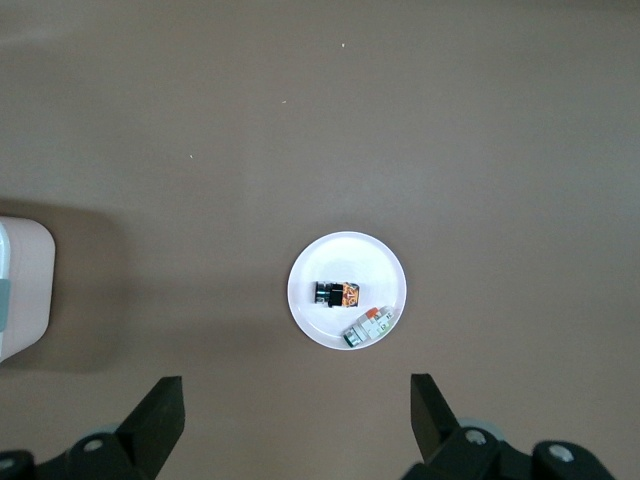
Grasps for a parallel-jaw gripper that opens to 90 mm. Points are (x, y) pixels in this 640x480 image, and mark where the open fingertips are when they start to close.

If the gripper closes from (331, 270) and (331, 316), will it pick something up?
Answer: Yes

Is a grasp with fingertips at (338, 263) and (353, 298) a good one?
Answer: No

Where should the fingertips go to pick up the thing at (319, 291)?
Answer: [[336, 275], [336, 311]]

